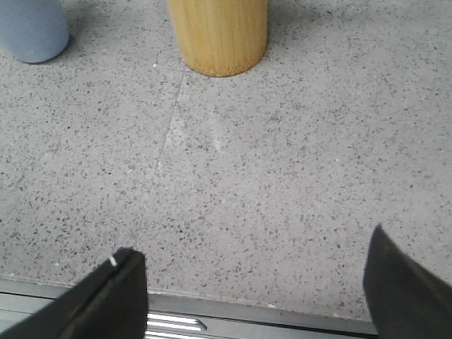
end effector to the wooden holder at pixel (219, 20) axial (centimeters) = 20.6
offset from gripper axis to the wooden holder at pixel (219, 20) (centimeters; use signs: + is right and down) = (-2.4, -7.0)
